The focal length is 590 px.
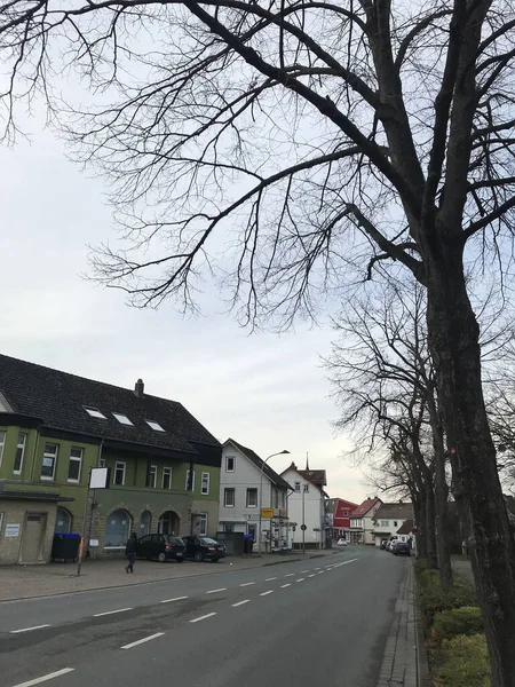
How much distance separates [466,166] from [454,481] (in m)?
2.78

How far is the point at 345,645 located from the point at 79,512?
72.9 feet

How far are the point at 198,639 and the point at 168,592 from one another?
7.83 m

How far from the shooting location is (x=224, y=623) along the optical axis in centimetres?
1119

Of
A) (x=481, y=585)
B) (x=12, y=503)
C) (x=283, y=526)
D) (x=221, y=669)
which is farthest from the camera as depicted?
(x=283, y=526)

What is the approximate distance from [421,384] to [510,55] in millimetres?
14148

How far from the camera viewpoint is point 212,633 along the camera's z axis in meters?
10.0

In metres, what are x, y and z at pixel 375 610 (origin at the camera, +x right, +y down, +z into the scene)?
(3.00, 6.78, 14.91)

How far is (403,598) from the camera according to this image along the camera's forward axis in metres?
18.6

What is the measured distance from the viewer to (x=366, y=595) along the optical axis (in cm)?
1856

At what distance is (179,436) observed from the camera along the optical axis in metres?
39.0

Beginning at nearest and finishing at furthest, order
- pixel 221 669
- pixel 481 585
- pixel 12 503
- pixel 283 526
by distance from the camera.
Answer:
pixel 481 585 → pixel 221 669 → pixel 12 503 → pixel 283 526

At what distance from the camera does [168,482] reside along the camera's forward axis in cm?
3706

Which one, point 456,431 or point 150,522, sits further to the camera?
point 150,522

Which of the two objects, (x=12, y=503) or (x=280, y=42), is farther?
(x=12, y=503)

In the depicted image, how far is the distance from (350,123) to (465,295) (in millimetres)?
1731

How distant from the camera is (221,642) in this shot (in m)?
9.23

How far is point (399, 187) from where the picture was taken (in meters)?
5.06

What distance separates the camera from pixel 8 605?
499 inches

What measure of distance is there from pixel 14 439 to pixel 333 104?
82.2 ft

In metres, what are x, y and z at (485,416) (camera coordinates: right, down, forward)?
(1.73, 0.55, 4.47)

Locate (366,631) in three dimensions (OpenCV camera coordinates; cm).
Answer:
(213, 562, 1148)

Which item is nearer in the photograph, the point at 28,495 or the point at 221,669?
the point at 221,669
